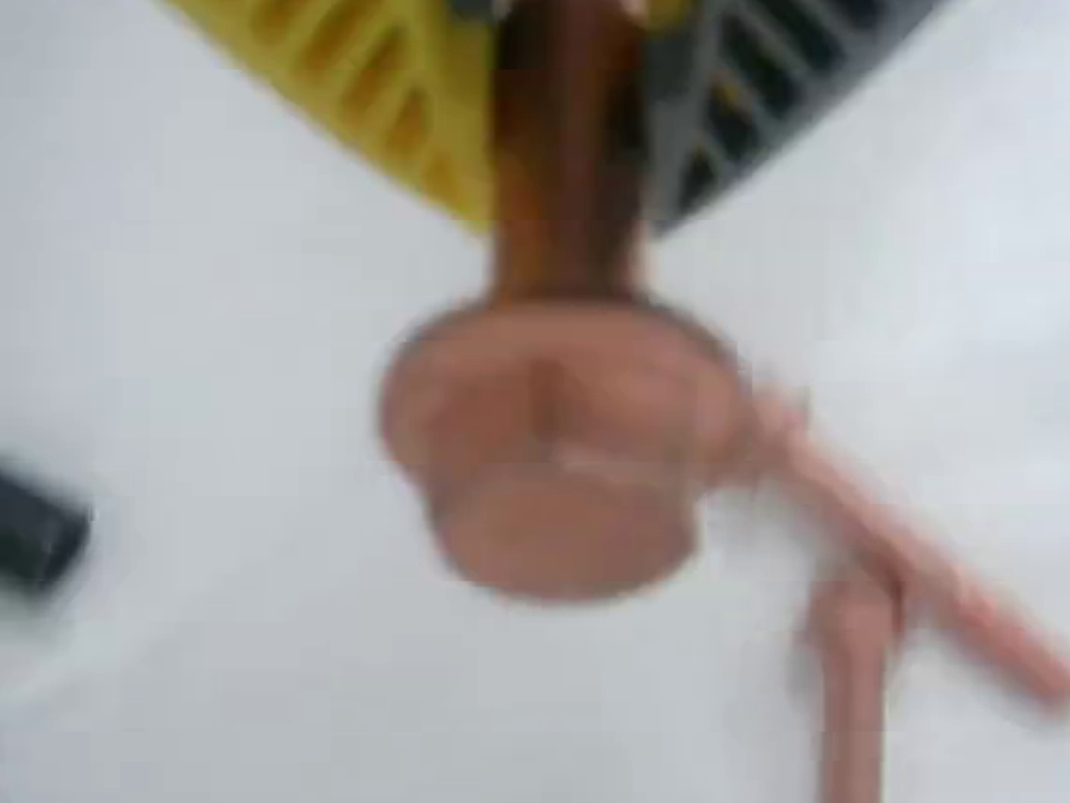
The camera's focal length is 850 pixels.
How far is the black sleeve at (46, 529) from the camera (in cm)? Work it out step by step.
Actual size ≈ 4.0 cm
Edges: (46, 484), (46, 597)
Apparent size = 597 - 484 = 113 px
Distance = focal length * actual size / apparent size = 850 * 4.0 / 113 = 30.1 cm
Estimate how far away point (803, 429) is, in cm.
29.8
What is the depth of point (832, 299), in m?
0.302
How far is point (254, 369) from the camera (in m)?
0.311
